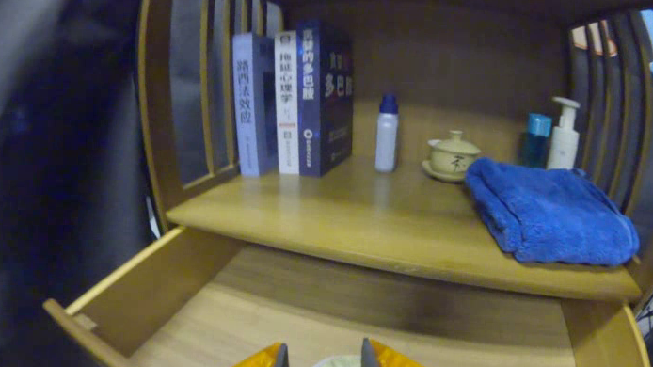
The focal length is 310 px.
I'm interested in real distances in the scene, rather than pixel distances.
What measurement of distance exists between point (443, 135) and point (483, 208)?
0.261 m

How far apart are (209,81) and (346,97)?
0.230m

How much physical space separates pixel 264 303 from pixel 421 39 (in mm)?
532

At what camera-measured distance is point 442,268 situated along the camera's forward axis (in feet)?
0.740

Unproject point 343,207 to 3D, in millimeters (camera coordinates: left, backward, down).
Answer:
(-19, -340, 30)

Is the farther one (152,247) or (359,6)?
(359,6)

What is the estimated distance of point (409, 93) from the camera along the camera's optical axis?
0.515m

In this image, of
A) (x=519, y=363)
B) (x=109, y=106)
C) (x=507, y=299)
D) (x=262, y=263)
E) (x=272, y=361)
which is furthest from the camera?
(x=109, y=106)

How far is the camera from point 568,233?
0.682 feet

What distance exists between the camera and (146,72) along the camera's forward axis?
26.7 centimetres

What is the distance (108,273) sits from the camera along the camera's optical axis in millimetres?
538

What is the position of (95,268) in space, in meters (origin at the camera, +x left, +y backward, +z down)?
(0.509, -0.511, 0.188)

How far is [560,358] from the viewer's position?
21.2 centimetres

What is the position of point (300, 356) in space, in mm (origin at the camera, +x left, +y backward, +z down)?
(25, -249, 187)

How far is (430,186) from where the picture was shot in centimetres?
41.4

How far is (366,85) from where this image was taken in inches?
21.12

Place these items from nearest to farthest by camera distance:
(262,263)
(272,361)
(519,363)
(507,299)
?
(272,361), (519,363), (507,299), (262,263)

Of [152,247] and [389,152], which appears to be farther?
[389,152]

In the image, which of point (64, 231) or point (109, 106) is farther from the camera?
point (109, 106)

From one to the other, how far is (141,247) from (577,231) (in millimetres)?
786

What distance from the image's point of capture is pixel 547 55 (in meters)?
0.394

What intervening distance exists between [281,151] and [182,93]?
0.315m

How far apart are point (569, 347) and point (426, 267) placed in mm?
244
